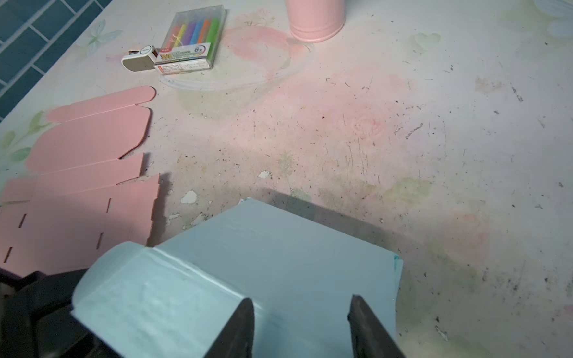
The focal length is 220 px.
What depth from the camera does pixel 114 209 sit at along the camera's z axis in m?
0.310

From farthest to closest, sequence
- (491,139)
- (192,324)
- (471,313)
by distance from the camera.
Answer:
1. (491,139)
2. (471,313)
3. (192,324)

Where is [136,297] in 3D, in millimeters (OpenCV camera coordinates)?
(-80, 59, 121)

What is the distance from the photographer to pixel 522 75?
25.4 cm

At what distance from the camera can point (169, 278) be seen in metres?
0.129

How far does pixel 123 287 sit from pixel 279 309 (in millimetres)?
88

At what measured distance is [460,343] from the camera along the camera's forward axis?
0.566ft

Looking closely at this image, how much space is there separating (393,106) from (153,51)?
40.8 centimetres

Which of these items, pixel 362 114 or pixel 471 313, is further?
pixel 362 114

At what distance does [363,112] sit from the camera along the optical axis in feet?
0.930

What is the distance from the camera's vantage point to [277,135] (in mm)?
299

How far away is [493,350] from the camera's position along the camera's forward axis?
0.166m

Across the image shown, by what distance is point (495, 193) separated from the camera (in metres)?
0.210

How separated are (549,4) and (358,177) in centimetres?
35.7

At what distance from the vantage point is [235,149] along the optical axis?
306mm

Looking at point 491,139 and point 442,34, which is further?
point 442,34

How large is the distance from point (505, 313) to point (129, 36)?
71.8cm

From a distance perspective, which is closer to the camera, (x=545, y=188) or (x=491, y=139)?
(x=545, y=188)

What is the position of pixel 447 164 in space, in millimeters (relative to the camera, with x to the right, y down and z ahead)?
(178, -15, 233)

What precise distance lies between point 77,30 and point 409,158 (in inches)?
31.92

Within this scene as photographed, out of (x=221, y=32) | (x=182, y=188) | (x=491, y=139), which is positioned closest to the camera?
(x=491, y=139)

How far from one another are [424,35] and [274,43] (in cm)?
23.0

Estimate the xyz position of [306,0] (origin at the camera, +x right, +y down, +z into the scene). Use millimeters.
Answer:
(29, -231, 307)
